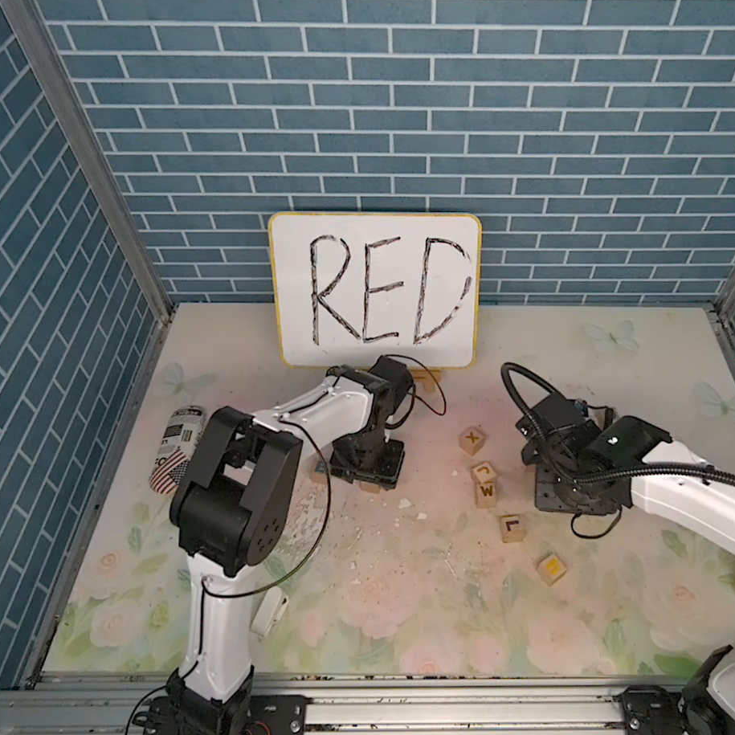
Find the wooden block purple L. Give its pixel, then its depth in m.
(512, 528), 0.902 m
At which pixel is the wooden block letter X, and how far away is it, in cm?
(471, 440), 99.8 cm
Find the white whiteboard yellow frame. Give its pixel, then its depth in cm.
(353, 291), 101.1 cm
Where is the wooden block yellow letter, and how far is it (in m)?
(552, 567), 0.860 m
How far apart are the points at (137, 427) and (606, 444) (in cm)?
83.5
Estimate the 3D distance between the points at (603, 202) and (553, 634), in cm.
73.0
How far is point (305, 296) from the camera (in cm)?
100.7
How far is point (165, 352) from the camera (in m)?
1.168
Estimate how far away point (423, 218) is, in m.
0.956
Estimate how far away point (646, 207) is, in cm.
109.0
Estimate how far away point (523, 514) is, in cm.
94.5
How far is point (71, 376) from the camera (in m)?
0.957
